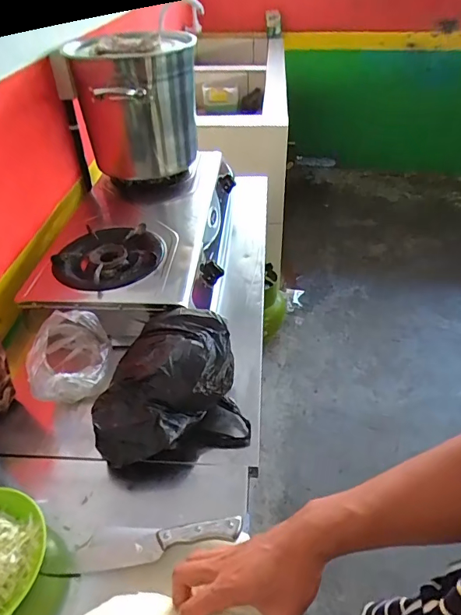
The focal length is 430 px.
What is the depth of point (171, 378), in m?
0.64
